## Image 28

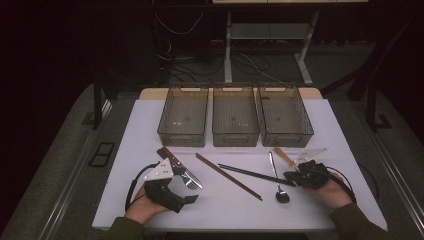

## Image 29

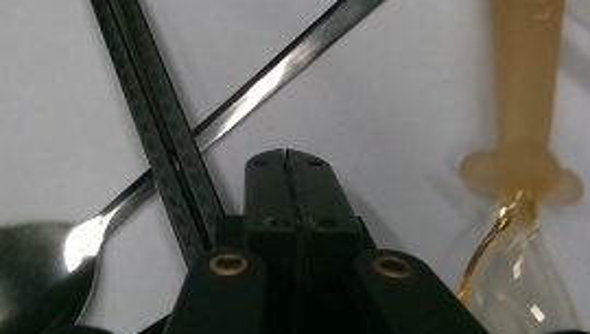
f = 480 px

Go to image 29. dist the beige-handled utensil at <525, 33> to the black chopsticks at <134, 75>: 99 millimetres.
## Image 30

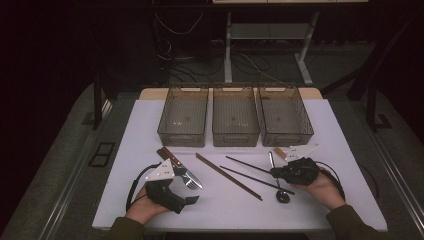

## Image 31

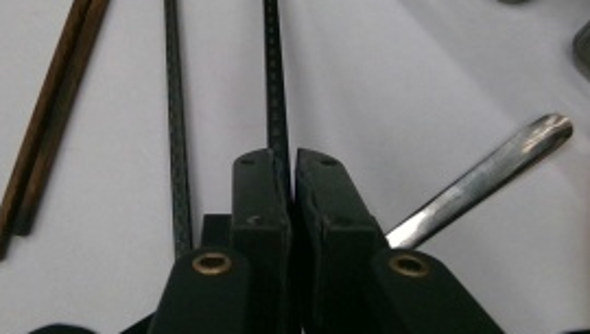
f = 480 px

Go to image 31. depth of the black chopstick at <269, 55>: 160 millimetres.
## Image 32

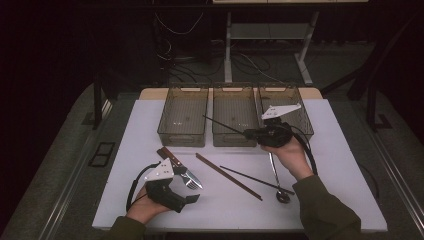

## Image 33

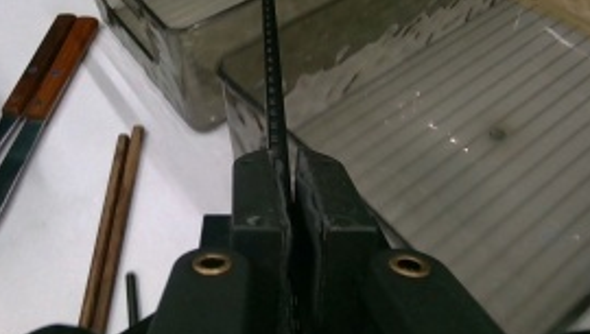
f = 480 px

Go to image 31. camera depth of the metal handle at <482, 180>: 146 millimetres.
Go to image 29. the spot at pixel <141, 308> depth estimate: 104 millimetres.
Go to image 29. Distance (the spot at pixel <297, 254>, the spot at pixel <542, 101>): 79 millimetres.
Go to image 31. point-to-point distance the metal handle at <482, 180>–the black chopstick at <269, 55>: 76 millimetres.
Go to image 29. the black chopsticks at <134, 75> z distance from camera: 120 millimetres.
